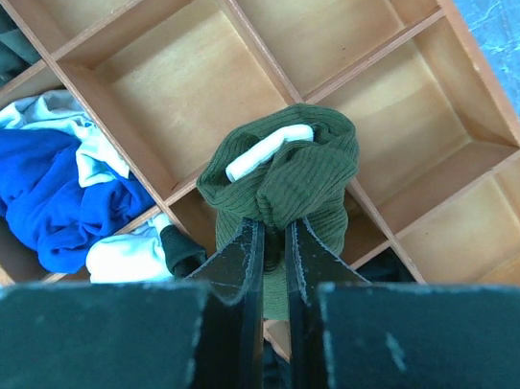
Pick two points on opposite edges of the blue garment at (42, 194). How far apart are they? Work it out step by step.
Real span ~ 4.7 cm
Edges: (13, 232), (75, 152)
Span in pixels = sqrt((75 - 13)**2 + (232 - 152)**2) = 101 px
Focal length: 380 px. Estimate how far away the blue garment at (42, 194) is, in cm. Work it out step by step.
Distance = focal length * real span / span in pixels = 380 * 4.7 / 101 = 17.7 cm
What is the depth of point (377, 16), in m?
0.221
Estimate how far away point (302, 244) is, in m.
0.100
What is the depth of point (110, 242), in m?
0.176
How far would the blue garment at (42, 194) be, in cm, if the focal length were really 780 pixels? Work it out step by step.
Distance = focal length * real span / span in pixels = 780 * 4.7 / 101 = 36.3 cm
